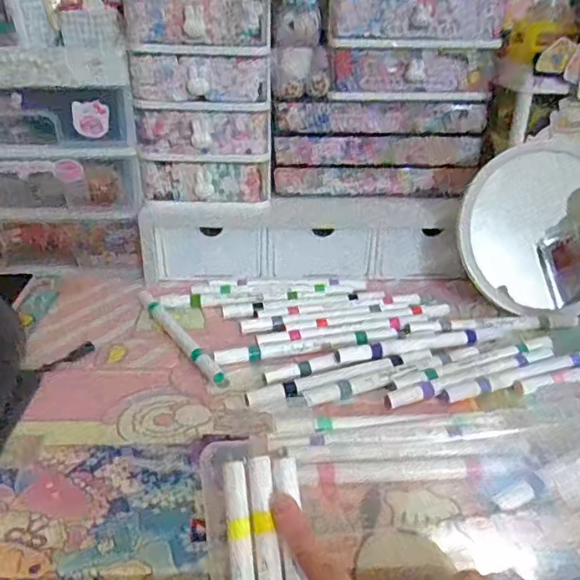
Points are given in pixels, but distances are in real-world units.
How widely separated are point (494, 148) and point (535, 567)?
1.397 feet

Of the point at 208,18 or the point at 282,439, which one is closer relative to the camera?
the point at 282,439

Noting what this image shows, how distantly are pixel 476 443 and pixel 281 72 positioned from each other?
39.5 centimetres

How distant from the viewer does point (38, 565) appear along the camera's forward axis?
1.012ft

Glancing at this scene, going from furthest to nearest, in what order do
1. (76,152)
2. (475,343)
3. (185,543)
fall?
(76,152), (475,343), (185,543)

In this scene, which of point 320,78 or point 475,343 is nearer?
point 475,343

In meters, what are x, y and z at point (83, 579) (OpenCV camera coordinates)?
(-0.112, 0.156, 0.303)

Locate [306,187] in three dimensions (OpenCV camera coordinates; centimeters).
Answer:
(1.8, -11.2, 61.3)

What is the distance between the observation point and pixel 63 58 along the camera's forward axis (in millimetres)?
528

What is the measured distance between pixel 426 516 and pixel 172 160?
402 mm

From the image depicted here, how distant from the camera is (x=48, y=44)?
0.52 m

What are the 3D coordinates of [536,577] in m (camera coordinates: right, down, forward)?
(0.141, 0.163, 0.320)

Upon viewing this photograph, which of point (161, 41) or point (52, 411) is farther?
point (161, 41)

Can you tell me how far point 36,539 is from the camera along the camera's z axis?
0.32m

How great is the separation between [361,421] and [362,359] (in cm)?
7.0

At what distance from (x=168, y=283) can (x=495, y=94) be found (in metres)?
0.40

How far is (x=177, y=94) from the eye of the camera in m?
0.54

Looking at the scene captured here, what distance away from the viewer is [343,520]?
0.34 metres

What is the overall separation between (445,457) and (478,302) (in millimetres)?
250

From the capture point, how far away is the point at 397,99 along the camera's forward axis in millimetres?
584

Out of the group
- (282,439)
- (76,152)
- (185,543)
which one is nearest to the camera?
(185,543)

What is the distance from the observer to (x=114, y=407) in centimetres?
42.7

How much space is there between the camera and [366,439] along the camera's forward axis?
1.260ft
